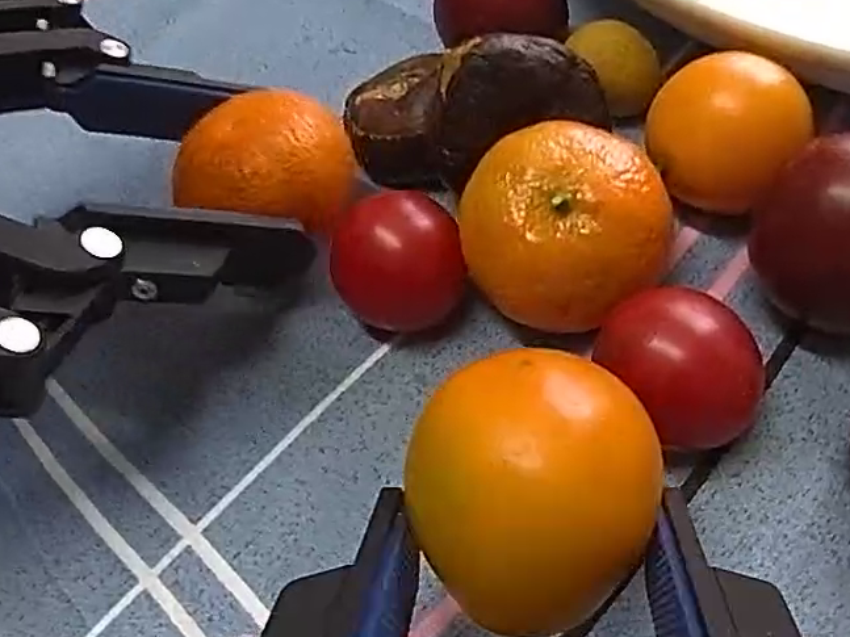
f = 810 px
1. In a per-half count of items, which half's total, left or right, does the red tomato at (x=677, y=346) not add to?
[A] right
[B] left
B
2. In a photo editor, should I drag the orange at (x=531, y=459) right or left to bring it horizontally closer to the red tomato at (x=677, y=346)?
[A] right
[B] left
A
